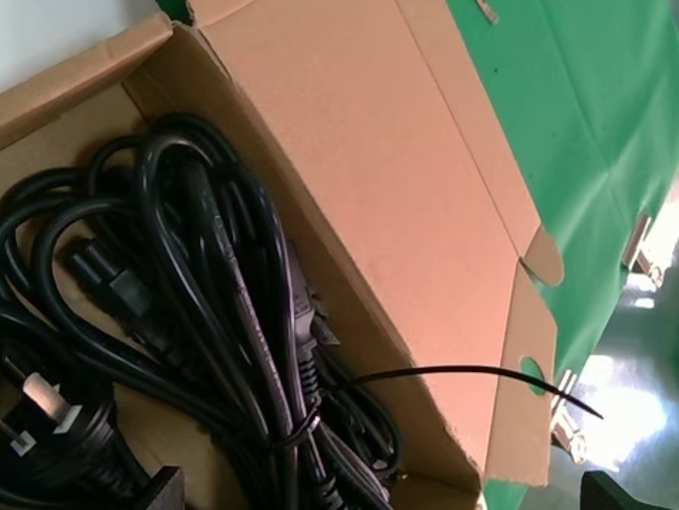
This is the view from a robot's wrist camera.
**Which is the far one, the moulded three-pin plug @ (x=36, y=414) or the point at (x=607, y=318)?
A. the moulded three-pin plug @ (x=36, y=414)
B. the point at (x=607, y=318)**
B

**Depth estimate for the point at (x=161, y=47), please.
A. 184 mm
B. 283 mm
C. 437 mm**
A

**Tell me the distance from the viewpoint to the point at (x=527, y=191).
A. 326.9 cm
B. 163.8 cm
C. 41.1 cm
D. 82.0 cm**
C

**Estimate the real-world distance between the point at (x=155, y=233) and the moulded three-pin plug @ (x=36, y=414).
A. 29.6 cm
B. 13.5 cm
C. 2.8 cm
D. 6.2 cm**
D

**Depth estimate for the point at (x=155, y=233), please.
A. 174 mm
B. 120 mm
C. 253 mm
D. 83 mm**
A

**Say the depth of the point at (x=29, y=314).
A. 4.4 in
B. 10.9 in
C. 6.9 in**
C

